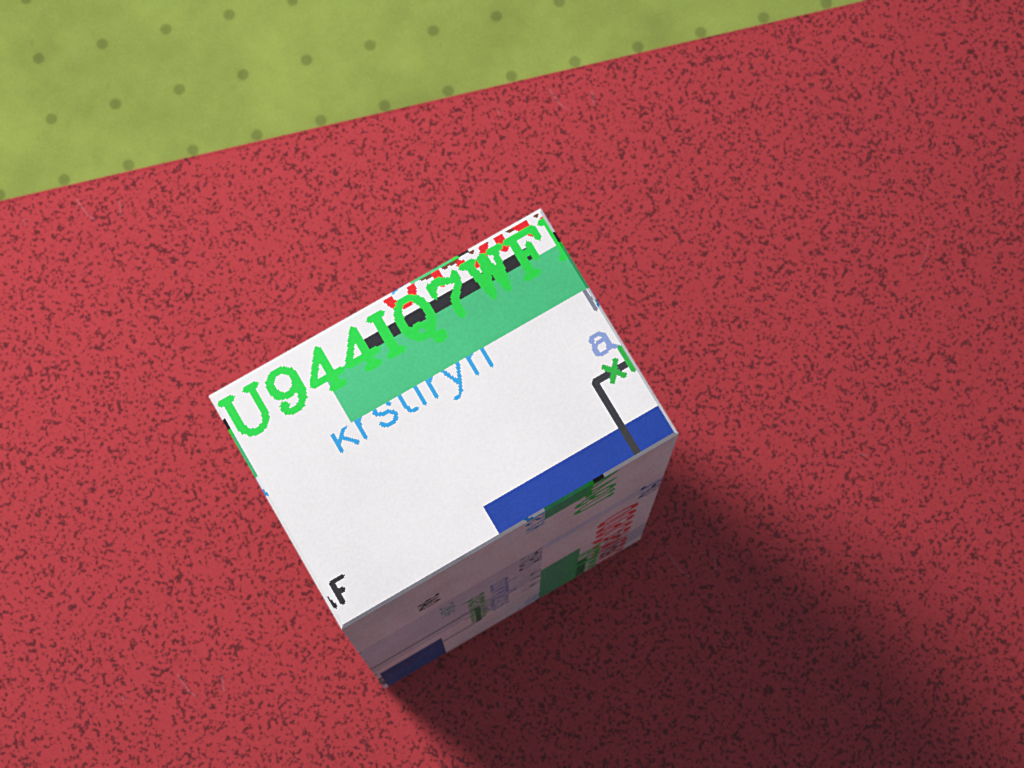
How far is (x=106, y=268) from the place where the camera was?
75.0cm

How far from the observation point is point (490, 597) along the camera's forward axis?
652 mm

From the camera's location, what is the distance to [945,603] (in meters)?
0.727

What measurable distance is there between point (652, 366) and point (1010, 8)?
0.170 m

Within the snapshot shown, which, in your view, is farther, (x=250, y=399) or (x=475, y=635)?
(x=475, y=635)

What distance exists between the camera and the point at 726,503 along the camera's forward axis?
0.733 meters

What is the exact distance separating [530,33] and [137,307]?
29.07 inches

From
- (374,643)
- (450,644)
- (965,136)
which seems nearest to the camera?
(374,643)

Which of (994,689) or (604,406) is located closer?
(604,406)

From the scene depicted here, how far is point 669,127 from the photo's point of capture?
2.490 feet

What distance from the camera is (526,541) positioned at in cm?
58.4

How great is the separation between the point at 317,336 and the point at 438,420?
0.118 ft

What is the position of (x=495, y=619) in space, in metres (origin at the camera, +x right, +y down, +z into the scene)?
(-0.005, 0.072, 0.713)

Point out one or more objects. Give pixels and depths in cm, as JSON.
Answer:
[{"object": "box", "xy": [455, 447], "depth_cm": 55.4}]

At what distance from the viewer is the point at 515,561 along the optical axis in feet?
1.997

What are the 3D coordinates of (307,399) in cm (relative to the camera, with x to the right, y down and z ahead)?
(-4.9, 0.4, 55.7)

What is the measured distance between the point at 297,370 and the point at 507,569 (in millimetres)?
92

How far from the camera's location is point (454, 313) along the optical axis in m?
0.561
